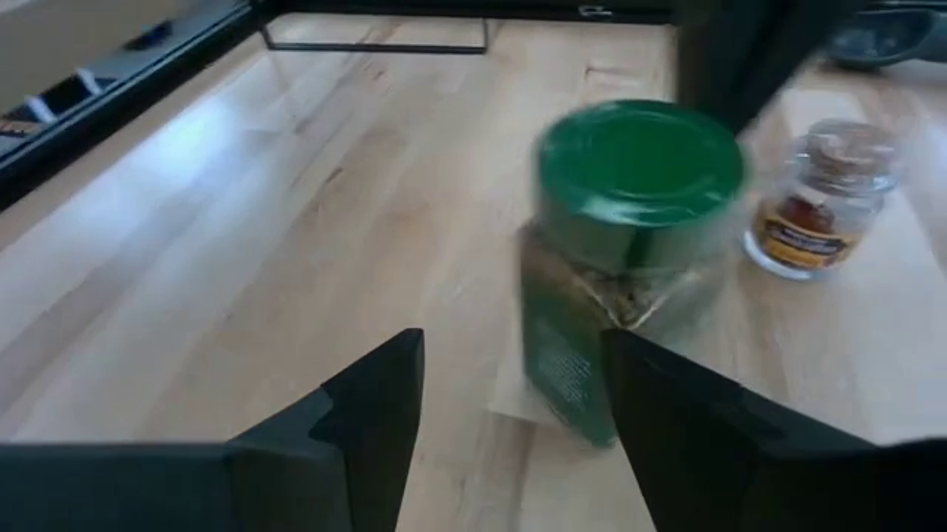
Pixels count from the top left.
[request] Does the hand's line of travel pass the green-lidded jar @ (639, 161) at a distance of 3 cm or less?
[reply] Nope.
